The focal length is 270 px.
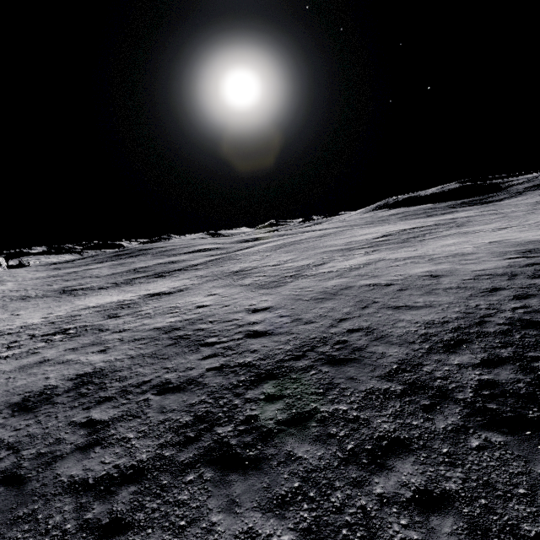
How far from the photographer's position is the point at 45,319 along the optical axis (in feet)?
85.7

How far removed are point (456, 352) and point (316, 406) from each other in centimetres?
426

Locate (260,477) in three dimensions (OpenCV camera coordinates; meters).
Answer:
(-0.20, 4.28, 5.58)

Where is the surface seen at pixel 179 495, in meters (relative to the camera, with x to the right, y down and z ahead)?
(-1.88, 4.67, 5.59)

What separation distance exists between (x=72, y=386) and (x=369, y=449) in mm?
11370

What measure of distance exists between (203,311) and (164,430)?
10.1 m

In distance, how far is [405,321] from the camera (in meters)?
9.85

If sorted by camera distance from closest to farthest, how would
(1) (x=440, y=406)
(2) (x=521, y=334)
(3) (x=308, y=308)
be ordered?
(1) (x=440, y=406), (2) (x=521, y=334), (3) (x=308, y=308)

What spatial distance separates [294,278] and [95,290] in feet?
114

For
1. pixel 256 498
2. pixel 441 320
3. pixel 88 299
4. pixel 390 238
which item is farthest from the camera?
pixel 88 299

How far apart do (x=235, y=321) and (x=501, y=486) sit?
11.2 meters

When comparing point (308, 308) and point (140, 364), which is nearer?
point (140, 364)

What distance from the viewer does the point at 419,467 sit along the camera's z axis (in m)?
5.01

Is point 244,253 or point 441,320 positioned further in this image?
point 244,253

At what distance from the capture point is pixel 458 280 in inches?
477

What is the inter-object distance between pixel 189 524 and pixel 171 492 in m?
0.88

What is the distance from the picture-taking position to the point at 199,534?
482 cm

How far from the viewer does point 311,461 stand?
563 centimetres

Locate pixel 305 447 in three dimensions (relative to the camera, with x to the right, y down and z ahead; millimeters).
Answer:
(793, 3929, 5973)

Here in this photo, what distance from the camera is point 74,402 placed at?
31.7ft

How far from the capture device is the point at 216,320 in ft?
49.3

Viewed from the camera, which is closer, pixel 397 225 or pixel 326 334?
pixel 326 334

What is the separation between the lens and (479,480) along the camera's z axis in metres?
4.60
